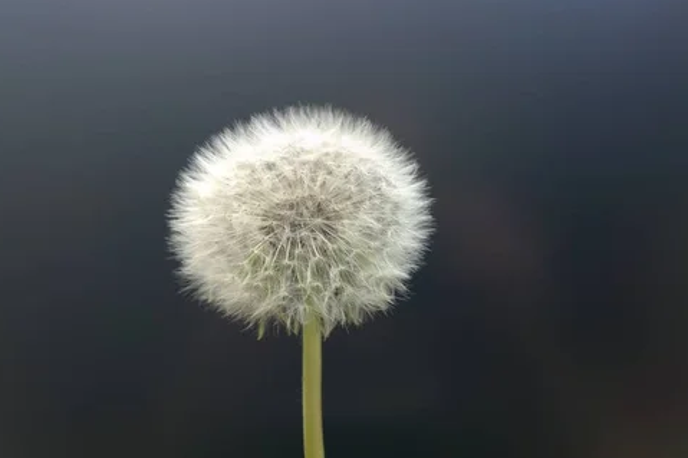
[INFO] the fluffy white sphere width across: 4.5 cm
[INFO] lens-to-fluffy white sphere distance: 12.0 cm
